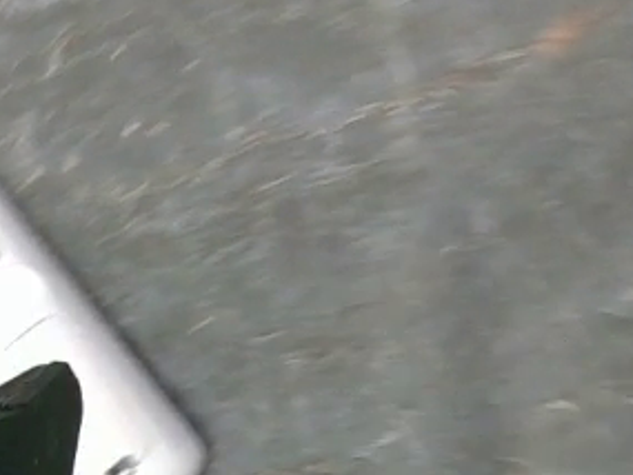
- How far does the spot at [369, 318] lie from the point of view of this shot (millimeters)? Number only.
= 348
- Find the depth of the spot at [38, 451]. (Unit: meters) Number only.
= 0.132
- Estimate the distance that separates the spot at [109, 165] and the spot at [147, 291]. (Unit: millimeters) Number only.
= 53
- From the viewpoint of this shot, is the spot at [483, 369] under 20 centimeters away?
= No.
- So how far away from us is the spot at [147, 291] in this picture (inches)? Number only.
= 14.1
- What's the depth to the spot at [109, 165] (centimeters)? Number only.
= 37.4
